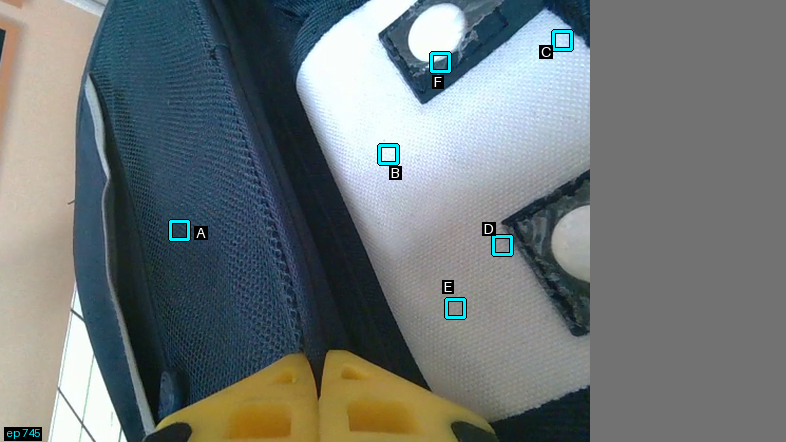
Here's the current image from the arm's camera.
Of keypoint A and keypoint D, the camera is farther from keypoint A.
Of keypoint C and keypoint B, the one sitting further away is keypoint B.
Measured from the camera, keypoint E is 9.6 cm away.
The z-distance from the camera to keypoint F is 10.1 cm.
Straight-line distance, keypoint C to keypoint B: 4.4 cm.
